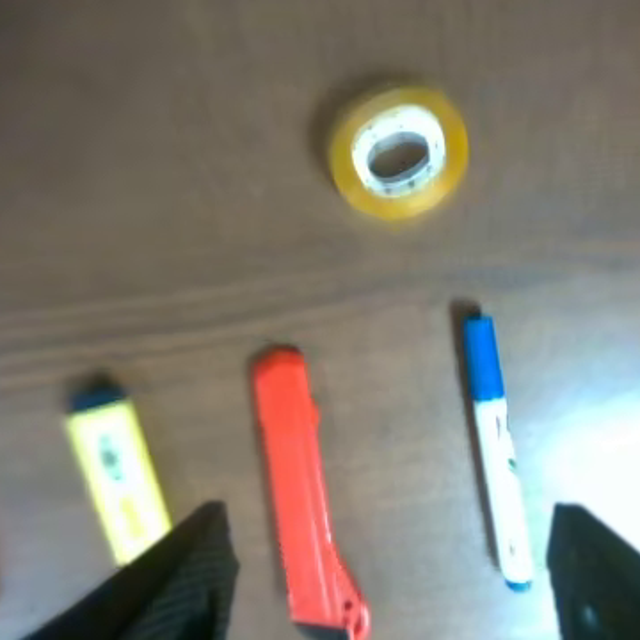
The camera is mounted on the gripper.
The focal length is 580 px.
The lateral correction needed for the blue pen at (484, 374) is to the right.
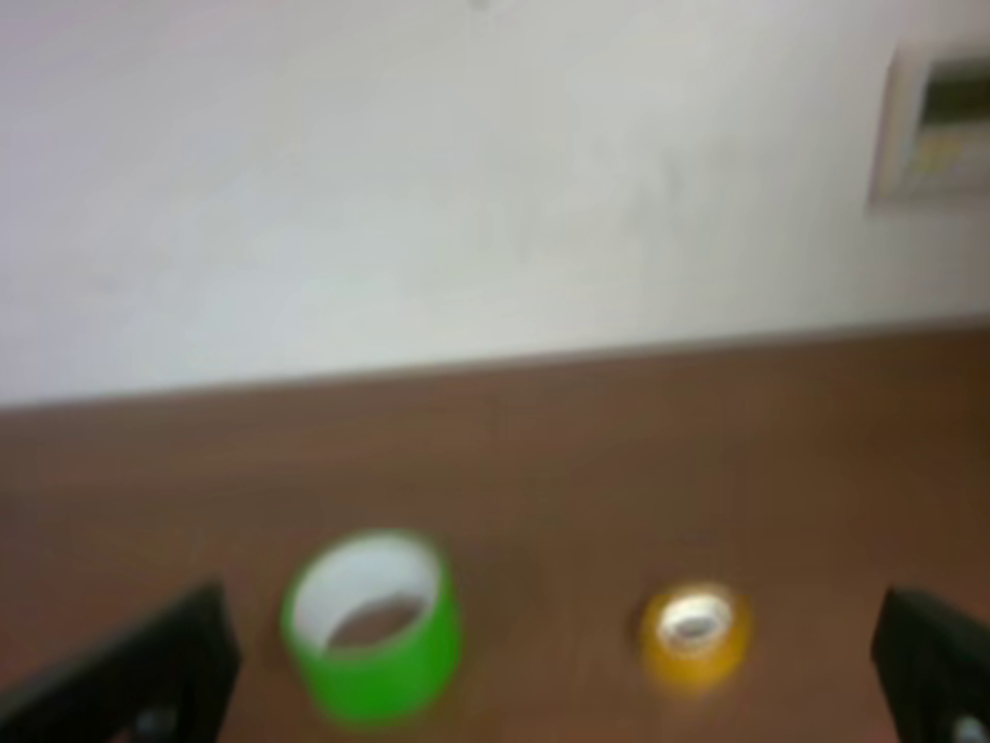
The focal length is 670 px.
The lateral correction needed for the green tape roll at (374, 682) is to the left.
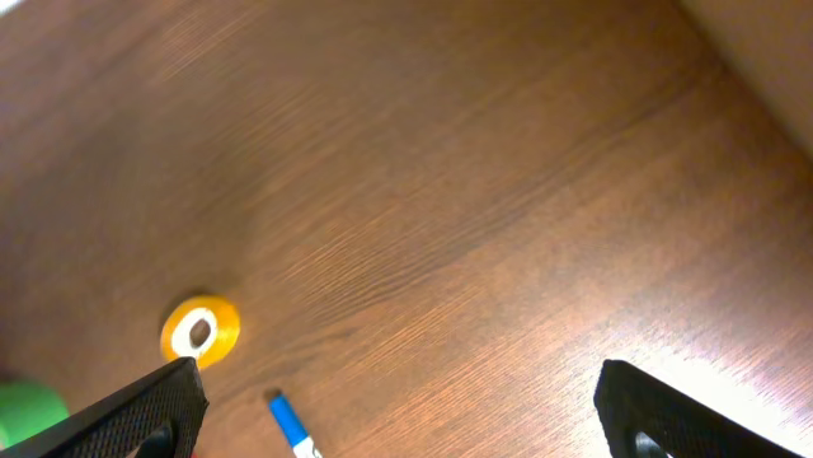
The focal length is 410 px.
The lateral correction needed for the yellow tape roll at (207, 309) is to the left.
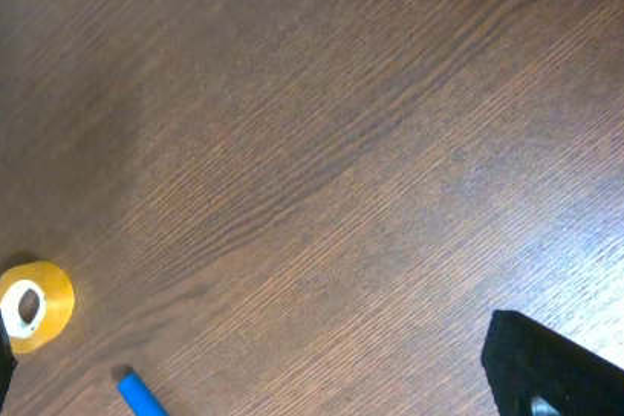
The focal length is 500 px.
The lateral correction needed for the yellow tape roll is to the left.
